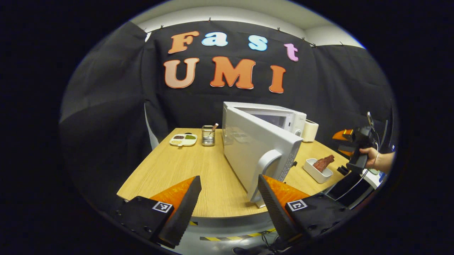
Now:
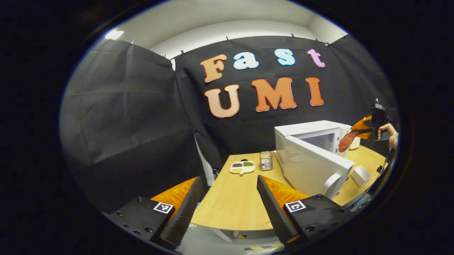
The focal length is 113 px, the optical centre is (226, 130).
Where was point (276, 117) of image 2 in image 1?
[229, 95]
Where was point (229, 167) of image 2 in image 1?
[170, 139]
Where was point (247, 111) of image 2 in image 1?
[201, 84]
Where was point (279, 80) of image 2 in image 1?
[242, 60]
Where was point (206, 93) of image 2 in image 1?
[165, 63]
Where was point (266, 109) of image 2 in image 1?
[220, 85]
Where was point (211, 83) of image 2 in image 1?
[173, 55]
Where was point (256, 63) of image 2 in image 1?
[226, 42]
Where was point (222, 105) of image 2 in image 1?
[177, 76]
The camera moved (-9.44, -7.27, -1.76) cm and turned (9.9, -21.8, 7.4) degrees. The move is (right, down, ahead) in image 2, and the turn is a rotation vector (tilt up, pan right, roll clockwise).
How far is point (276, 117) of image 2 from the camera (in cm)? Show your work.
Same point in image 1: (229, 95)
Lens distortion: too large to triangulate
Depth ≈ 91.3 cm
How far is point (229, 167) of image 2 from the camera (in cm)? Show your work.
Same point in image 1: (170, 139)
Lens distortion: too large to triangulate
Depth ≈ 73.1 cm
